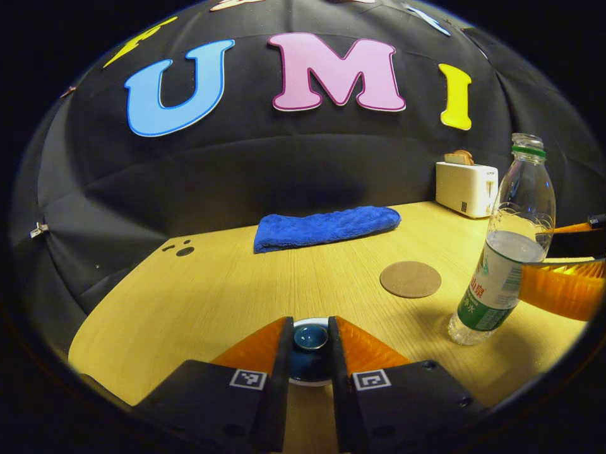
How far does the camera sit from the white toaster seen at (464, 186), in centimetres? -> Approx. 40.1 centimetres.
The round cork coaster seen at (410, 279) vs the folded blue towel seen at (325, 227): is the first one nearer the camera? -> Yep.
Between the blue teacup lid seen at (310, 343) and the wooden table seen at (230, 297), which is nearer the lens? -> The blue teacup lid.
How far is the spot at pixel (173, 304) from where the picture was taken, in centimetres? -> Approx. 25.7 centimetres.
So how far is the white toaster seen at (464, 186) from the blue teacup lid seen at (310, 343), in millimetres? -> Approx. 561 millimetres.
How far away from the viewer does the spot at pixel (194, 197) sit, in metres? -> Approx. 0.503 metres.
